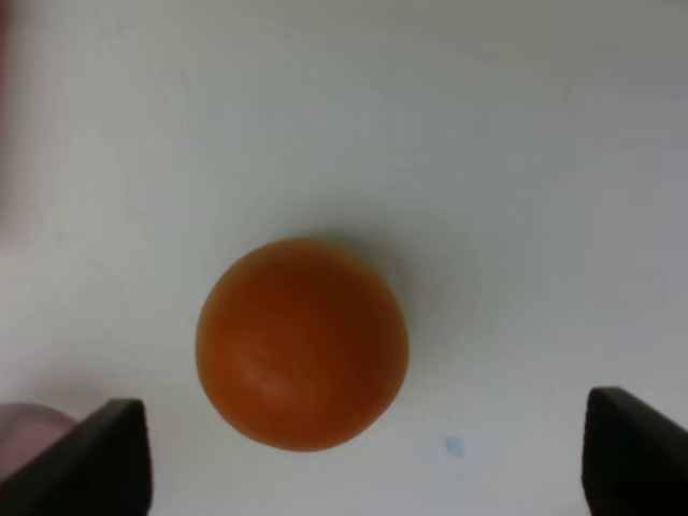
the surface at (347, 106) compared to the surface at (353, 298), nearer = The surface at (353, 298)
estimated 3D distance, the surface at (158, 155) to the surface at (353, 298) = 88 millimeters
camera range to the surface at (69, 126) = 220 millimeters
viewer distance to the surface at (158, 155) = 221 millimeters
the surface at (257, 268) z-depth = 192 millimeters
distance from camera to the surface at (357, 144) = 218 millimeters
